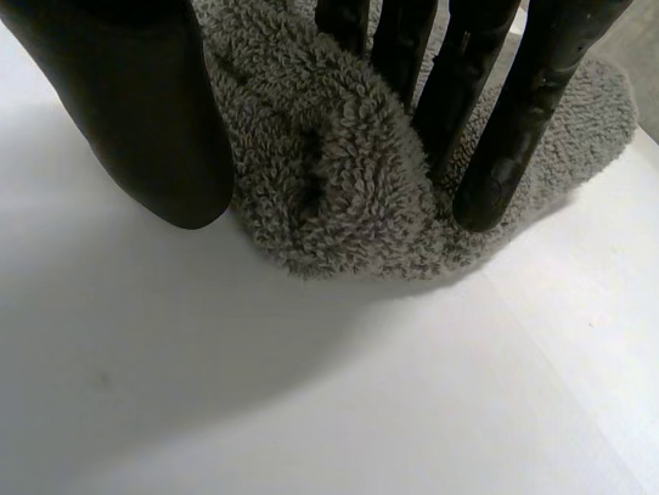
In camera coordinates, the spot at pixel (518, 283) has a depth of 16.9 centimeters.
The distance from the spot at pixel (511, 446) to the spot at pixel (403, 382) is 3.6 centimeters.
The z-distance from the camera to the spot at pixel (562, 262) is 19.7 centimeters.
A straight line from the spot at pixel (518, 283) to the spot at pixel (512, 283) would be 0.3 centimeters long.
Between the spot at pixel (429, 372) and the spot at pixel (512, 283), the one that comes first in depth is the spot at pixel (429, 372).
The segment joining the spot at pixel (562, 262) and the spot at pixel (365, 388) has a length of 12.1 centimeters.
Seen from the camera, the spot at pixel (511, 446) lies at a depth of 12.8 centimeters.
